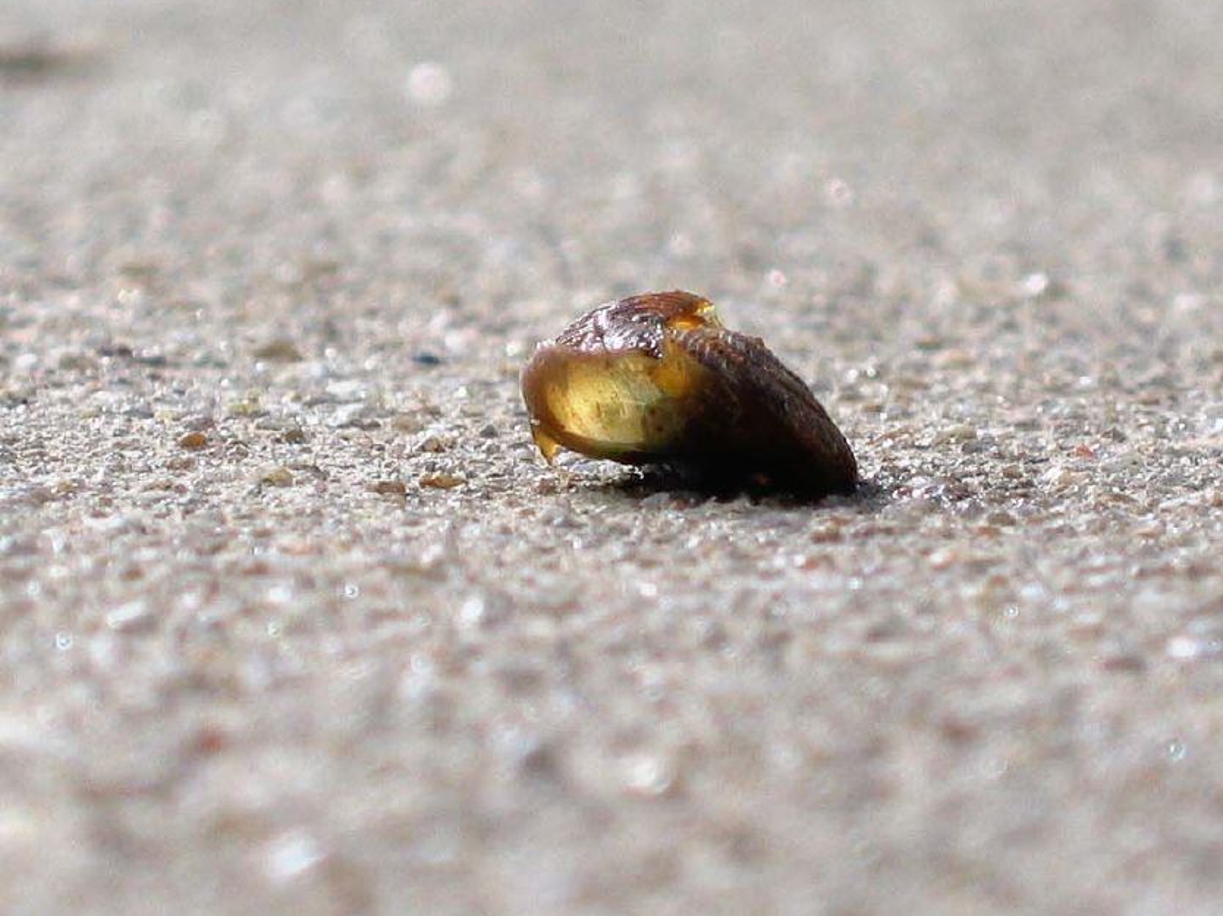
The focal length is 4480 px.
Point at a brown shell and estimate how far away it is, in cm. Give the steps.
Location: (684, 400)
Opposite edges: (533, 353), (854, 455)
Size in pixels = sqrt((854 - 533)^2 + (455 - 353)^2) = 337 px
Physical size: about 2.6 cm
Depth = focal length * physical size / size in pixels = 4480 * 2.6 / 337 = 34.6 cm
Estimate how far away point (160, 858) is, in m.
0.29
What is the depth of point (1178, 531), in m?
0.34
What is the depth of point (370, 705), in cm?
30.5
